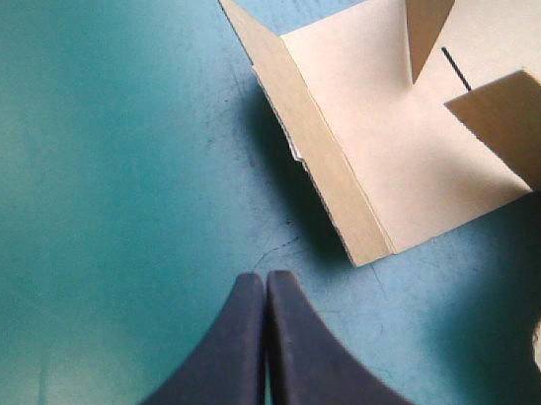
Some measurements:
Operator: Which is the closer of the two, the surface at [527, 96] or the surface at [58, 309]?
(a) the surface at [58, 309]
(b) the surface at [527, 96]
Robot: (b)
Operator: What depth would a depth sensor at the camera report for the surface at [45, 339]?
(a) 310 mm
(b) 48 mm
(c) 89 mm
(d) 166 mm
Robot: (a)
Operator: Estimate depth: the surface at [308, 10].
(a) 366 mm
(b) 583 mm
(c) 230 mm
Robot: (a)
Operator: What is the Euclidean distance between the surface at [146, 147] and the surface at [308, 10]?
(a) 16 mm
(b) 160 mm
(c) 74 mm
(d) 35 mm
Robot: (b)
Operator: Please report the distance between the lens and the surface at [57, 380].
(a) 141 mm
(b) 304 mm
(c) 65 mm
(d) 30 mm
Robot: (b)
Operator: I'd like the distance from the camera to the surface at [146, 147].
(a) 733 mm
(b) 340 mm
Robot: (b)
